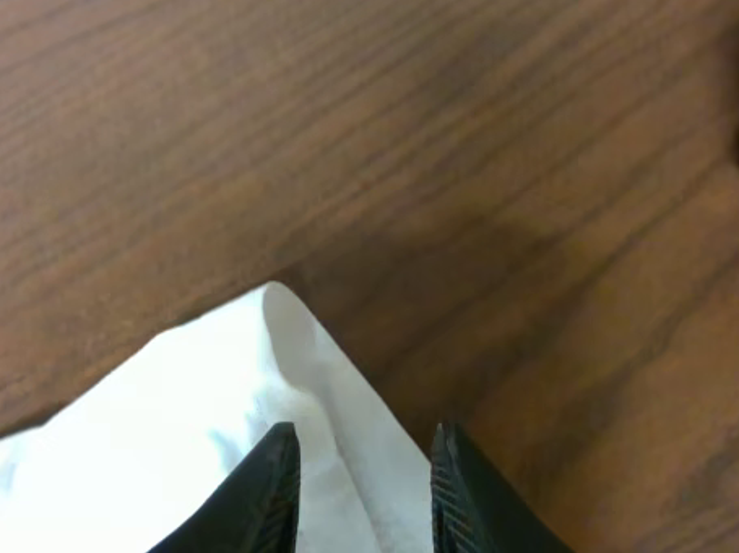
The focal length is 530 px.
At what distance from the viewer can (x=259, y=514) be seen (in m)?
0.064

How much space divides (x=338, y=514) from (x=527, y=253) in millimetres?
73

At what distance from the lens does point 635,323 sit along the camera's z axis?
0.117m

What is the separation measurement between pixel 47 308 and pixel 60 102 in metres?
0.069

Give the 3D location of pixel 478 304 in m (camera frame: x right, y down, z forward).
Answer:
(0.026, 0.006, 0.124)

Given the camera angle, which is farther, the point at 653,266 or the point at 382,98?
the point at 382,98

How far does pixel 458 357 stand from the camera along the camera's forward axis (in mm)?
121

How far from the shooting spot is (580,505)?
0.355 feet

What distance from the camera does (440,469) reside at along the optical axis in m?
0.086

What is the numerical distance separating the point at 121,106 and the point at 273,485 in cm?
13.7

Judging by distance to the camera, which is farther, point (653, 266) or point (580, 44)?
point (580, 44)

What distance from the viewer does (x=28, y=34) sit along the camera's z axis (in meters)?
0.179

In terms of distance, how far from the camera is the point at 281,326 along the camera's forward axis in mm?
120

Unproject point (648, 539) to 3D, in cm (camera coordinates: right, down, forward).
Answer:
(5.5, 5.2, 10.4)

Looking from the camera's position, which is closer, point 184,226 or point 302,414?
point 302,414

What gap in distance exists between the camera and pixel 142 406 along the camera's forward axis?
121mm

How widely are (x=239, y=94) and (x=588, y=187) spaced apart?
101mm

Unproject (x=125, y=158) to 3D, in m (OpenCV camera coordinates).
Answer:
(-0.072, -0.035, 0.155)

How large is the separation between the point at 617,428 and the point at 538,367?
2.0 cm

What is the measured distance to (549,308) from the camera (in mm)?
121
